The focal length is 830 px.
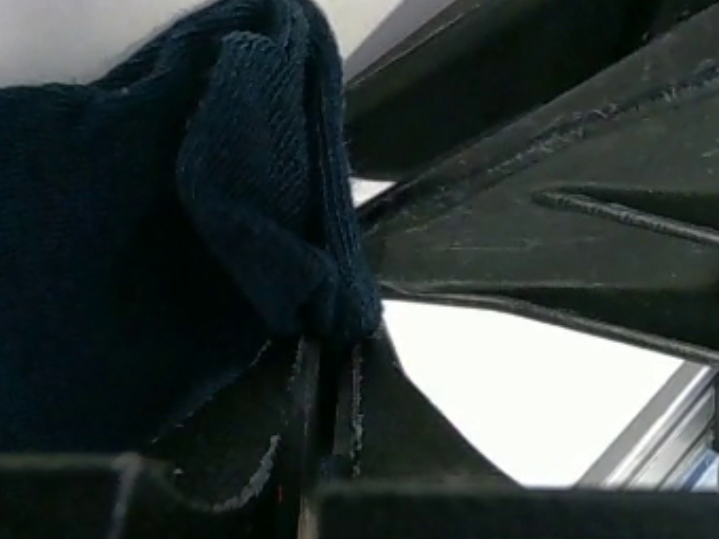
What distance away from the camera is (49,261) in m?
0.129

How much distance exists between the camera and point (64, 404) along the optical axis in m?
0.140

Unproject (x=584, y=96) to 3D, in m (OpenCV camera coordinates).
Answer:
(0.033, -0.025, 0.119)

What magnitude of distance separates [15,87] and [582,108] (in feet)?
0.270

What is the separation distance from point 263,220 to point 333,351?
2.5 centimetres

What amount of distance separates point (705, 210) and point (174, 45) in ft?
0.288

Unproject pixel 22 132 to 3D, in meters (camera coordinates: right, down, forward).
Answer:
(-0.049, -0.020, 0.119)

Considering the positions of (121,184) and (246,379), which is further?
(121,184)

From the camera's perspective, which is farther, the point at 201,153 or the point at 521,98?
the point at 521,98

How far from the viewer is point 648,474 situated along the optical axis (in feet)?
1.142

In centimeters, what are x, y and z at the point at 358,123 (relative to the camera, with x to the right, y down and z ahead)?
(0.0, -2.8, 15.6)

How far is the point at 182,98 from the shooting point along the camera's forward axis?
127 millimetres

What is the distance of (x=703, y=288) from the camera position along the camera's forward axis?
0.475 feet

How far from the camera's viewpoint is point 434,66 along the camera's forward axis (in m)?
0.153

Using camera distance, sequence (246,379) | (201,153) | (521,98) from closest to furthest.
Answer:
(246,379) → (201,153) → (521,98)

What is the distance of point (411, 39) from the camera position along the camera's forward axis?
15.3 cm

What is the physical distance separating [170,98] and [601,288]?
78 mm

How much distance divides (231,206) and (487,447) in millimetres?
151

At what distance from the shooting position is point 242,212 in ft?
0.423

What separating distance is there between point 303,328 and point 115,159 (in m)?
0.039

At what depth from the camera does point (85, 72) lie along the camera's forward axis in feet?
0.415

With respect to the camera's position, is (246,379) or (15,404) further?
(15,404)

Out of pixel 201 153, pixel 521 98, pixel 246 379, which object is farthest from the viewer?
pixel 521 98
